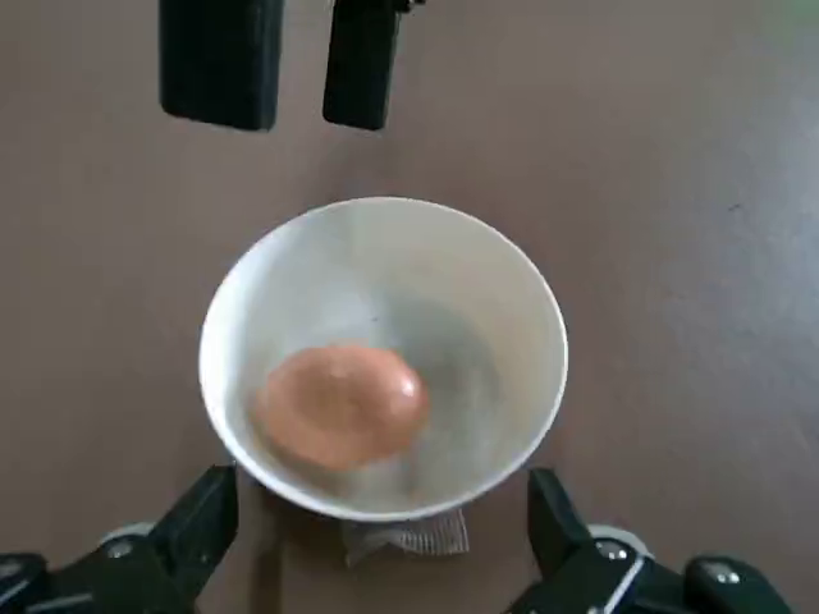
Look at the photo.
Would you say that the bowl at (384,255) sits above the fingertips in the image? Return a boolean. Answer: True.
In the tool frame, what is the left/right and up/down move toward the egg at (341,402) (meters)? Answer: It's 0.015 m to the left and 0.020 m up in the gripper's frame.
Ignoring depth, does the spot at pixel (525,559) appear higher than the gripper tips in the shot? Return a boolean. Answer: False.
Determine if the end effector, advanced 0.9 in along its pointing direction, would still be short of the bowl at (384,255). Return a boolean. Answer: true
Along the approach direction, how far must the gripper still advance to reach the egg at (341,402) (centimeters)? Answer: About 1.0 cm, forward only.
